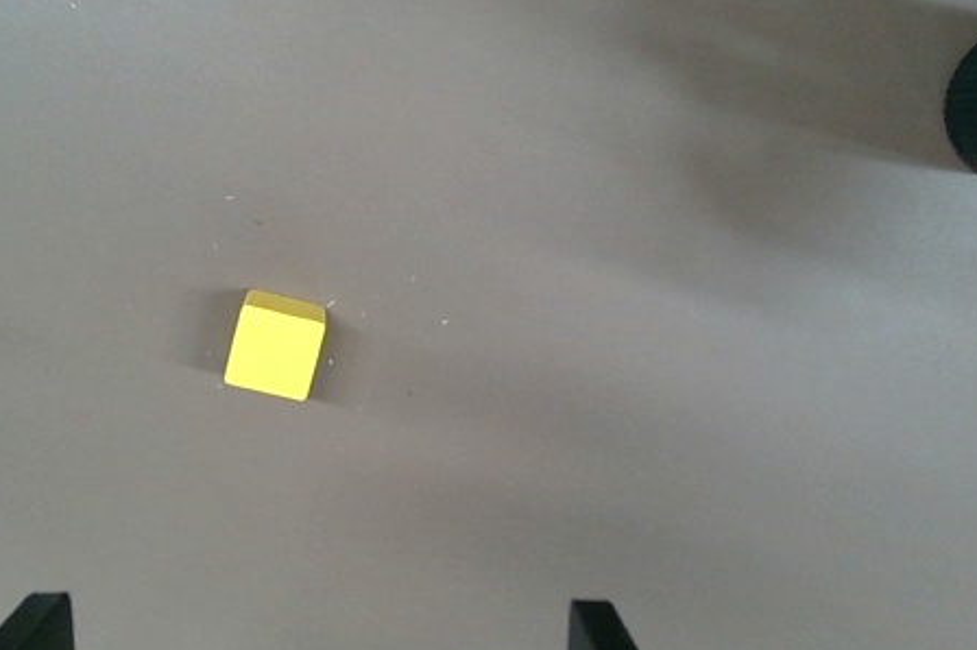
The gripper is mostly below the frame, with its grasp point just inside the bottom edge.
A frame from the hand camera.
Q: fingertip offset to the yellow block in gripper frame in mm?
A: Left 46 millimetres, then up 11 millimetres, then forward 327 millimetres
